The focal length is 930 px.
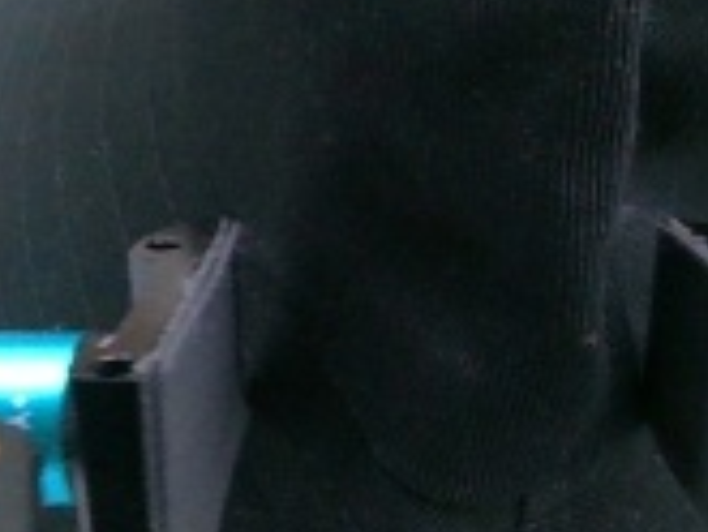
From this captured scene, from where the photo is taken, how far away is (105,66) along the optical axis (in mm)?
189

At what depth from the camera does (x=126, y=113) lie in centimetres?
18.2

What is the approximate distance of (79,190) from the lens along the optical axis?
17.1cm

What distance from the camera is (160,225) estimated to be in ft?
0.550

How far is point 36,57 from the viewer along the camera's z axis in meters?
0.189

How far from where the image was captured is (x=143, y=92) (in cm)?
18.5

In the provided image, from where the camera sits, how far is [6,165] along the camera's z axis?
173 mm

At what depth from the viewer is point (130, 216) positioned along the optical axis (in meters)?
0.168

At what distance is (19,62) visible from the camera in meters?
0.188
